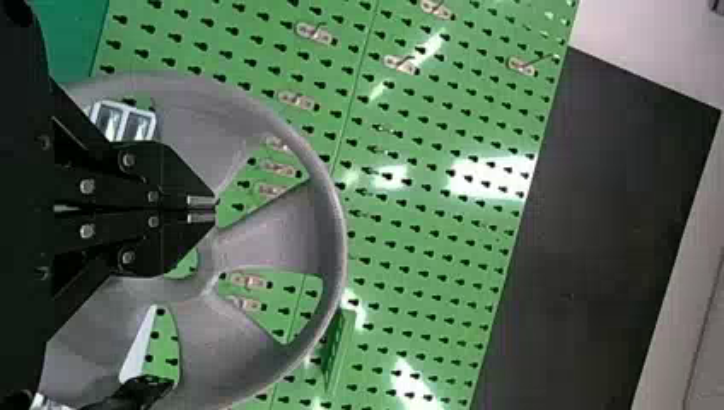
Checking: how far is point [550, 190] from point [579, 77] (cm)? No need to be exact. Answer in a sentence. The distance of point [550, 190] from point [579, 77] is about 32cm.
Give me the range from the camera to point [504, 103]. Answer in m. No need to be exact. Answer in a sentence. Along the camera's viewing axis, point [504, 103] is 0.90m out.
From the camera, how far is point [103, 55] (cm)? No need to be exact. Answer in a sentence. From the lens, point [103, 55] is about 70cm away.
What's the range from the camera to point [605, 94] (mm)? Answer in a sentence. The depth of point [605, 94] is 1030mm.
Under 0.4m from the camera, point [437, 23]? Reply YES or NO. NO.
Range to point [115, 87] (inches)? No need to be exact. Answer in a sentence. The camera is separated from point [115, 87] by 10in.
